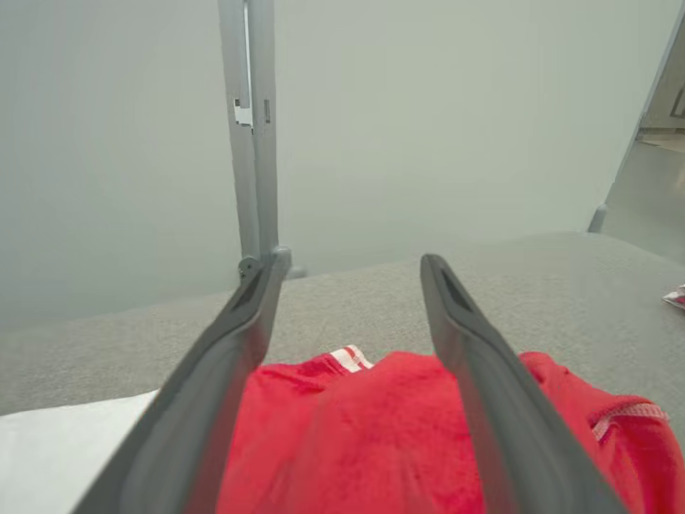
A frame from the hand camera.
How far is the spot at pixel x=67, y=275 located from the spot at pixel x=36, y=318? (in meters) Tell me briefly.
Around 0.092 m.

Could you figure out which of the spot at pixel x=335, y=30 and the spot at pixel x=539, y=204 is farther away? Tell me briefly.
I think the spot at pixel x=539, y=204.

Camera distance of the spot at pixel x=67, y=275? (in meters) Tell me briefly.
About 0.523 m.

